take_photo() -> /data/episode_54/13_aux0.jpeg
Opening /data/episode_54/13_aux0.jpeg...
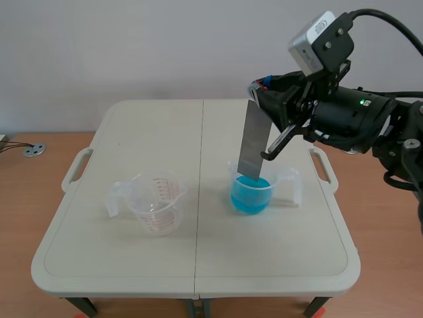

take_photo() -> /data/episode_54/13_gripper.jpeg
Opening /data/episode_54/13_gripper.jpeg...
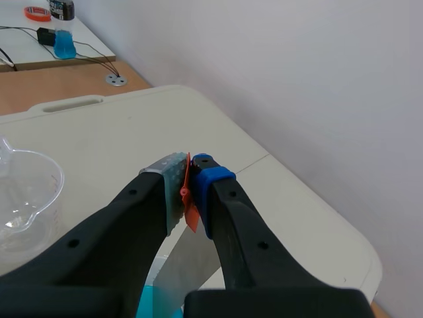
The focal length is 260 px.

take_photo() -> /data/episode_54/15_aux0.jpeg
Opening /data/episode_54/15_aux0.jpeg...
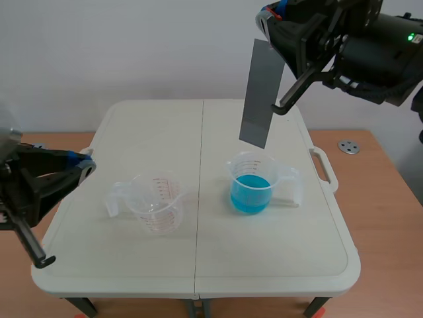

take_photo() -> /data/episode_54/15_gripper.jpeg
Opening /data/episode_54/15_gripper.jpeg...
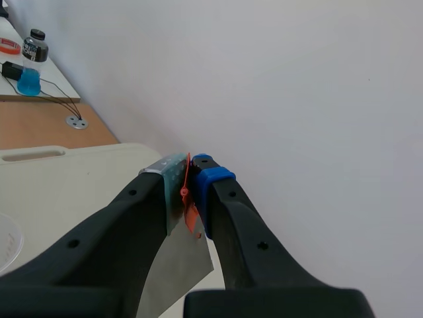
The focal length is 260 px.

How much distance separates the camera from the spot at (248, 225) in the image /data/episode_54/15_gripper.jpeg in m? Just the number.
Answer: 0.073
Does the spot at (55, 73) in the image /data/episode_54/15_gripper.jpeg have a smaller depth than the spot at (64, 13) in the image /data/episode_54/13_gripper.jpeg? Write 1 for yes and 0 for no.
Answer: 0
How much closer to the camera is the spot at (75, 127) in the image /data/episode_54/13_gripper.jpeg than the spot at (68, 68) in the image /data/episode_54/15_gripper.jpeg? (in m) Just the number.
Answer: 0.687
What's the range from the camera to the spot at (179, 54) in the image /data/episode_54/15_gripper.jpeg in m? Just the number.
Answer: 0.752
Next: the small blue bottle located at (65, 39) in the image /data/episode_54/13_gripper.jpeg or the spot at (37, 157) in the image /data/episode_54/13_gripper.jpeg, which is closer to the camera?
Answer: spot at (37, 157) in the image /data/episode_54/13_gripper.jpeg
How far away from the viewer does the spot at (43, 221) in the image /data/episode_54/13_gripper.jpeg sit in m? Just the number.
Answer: 0.250
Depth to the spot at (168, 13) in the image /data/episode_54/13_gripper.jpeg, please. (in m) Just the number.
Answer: 0.777
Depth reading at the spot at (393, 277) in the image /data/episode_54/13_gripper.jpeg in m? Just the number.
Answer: 0.580
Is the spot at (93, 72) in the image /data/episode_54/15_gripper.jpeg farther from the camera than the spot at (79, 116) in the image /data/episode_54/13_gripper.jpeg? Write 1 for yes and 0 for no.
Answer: 1
